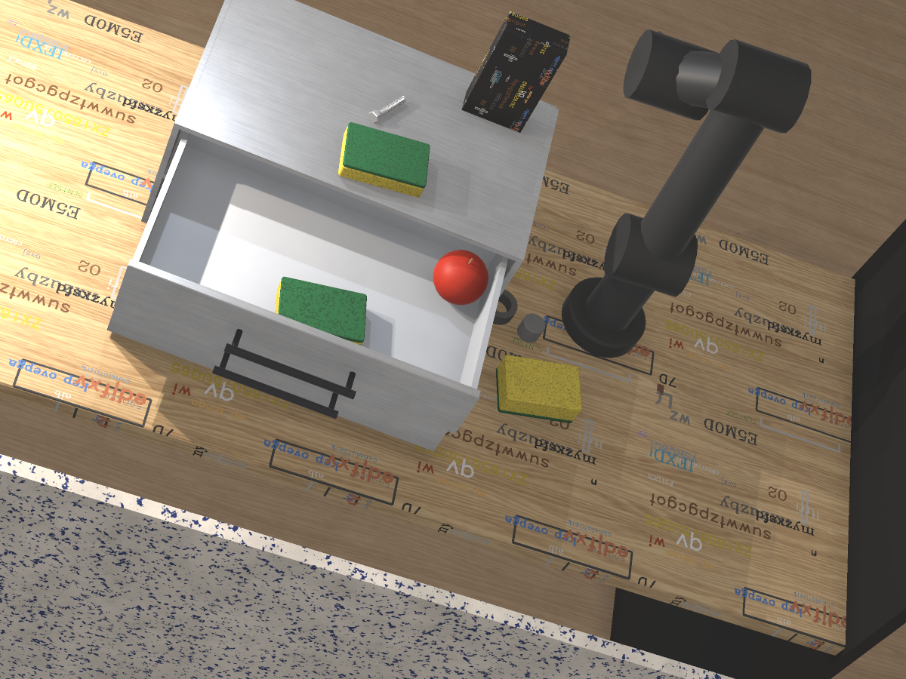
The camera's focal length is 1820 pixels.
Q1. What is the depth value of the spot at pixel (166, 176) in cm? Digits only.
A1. 229

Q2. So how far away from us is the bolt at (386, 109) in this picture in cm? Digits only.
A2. 242

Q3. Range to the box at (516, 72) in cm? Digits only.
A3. 240

